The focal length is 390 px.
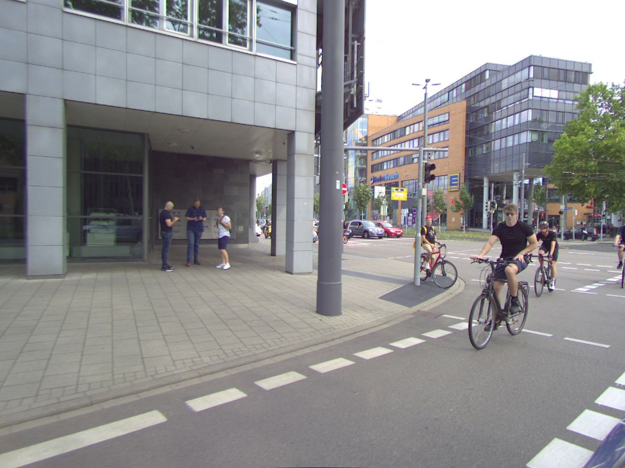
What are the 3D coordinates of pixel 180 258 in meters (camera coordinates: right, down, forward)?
(-4.19, 0.75, 12.39)

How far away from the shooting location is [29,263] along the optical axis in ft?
26.7

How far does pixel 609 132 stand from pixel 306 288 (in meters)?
53.3

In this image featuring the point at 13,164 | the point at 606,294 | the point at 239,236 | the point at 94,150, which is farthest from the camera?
the point at 239,236

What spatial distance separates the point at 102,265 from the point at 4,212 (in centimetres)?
268

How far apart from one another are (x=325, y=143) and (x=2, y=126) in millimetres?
10156

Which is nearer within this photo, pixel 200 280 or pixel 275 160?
pixel 200 280

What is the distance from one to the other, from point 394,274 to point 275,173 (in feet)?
22.7

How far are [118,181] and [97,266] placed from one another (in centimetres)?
841

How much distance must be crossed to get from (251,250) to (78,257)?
743 cm

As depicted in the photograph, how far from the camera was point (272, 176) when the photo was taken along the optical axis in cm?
1638

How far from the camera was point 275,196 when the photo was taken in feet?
53.1

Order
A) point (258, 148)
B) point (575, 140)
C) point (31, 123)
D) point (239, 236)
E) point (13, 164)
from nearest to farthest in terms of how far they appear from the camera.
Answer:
point (31, 123) < point (13, 164) < point (258, 148) < point (239, 236) < point (575, 140)

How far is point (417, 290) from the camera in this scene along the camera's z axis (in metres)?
9.12

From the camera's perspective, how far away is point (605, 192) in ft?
162

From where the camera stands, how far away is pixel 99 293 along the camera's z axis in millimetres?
7047

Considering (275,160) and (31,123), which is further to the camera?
(275,160)

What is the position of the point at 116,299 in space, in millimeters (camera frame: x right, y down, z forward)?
(-3368, 1089, 6749)

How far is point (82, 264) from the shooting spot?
1022 cm

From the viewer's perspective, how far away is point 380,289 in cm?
889

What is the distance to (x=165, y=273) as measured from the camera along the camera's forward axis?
932 cm

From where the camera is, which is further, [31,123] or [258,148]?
[258,148]

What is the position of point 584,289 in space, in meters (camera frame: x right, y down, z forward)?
(6.77, 1.33, 9.54)
